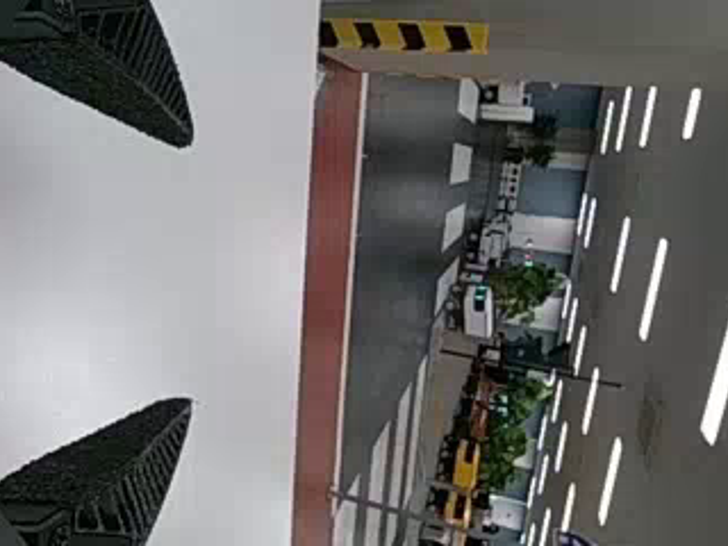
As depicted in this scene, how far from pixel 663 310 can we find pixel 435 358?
308.4 centimetres

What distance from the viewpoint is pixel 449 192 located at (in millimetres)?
6720

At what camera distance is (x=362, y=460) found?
441.1cm

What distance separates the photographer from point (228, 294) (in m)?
0.471

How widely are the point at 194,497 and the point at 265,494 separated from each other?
0.156 metres

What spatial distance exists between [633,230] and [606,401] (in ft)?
8.928

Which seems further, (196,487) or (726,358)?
(726,358)

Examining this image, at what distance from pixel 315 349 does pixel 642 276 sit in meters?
5.380

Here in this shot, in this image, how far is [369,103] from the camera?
11.007 ft

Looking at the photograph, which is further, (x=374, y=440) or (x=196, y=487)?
(x=374, y=440)

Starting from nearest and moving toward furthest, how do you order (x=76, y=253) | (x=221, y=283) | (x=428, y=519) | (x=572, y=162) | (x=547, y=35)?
(x=76, y=253) < (x=221, y=283) < (x=547, y=35) < (x=428, y=519) < (x=572, y=162)

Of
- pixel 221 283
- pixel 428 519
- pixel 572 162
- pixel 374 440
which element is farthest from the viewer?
pixel 572 162

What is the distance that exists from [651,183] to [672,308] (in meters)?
2.462

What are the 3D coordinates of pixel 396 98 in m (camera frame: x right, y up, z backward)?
(0.267, 1.388, -3.909)

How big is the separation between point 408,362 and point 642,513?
293.3 cm

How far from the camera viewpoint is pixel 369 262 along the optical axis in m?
3.847

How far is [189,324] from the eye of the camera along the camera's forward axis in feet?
1.400

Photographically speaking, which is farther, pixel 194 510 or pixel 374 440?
pixel 374 440

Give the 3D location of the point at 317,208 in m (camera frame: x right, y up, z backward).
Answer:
(-0.262, 0.371, -2.834)

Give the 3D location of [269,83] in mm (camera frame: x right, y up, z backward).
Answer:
(-89, 180, -469)

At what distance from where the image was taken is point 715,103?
4.714 m

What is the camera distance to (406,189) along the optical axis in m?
4.560

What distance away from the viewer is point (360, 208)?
11.493 ft
